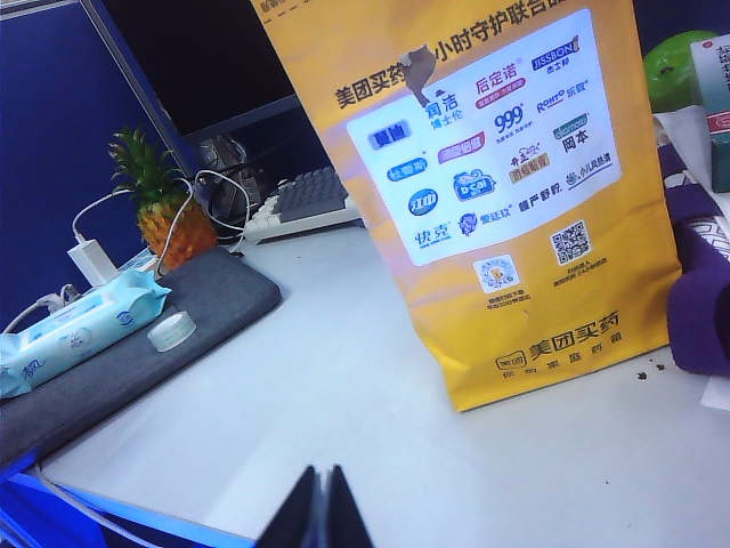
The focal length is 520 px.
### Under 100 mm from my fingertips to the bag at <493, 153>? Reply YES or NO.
NO

